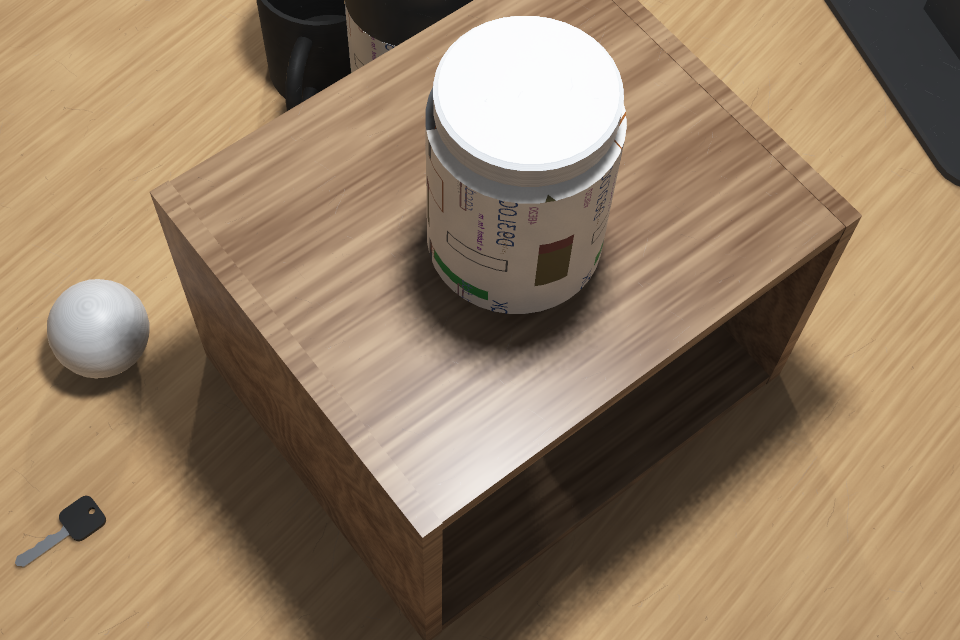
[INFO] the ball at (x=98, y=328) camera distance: 763 mm.
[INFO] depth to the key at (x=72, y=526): 763 mm.
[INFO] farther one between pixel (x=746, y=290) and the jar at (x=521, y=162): Pixel (x=746, y=290).
